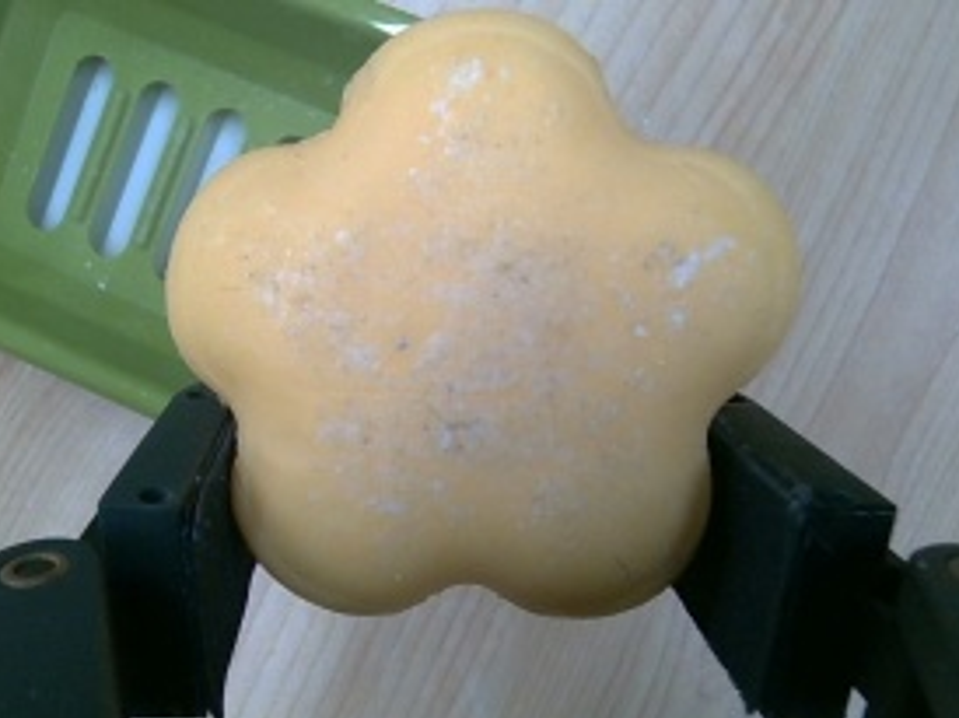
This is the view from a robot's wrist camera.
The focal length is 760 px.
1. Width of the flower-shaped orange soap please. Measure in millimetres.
55 millimetres
